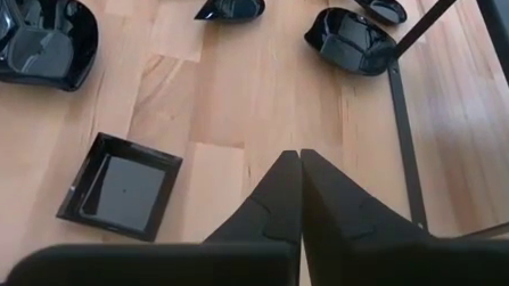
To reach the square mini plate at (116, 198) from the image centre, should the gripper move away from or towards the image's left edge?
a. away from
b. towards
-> b
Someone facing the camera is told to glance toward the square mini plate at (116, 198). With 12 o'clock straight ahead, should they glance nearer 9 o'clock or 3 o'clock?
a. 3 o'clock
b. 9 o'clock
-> a
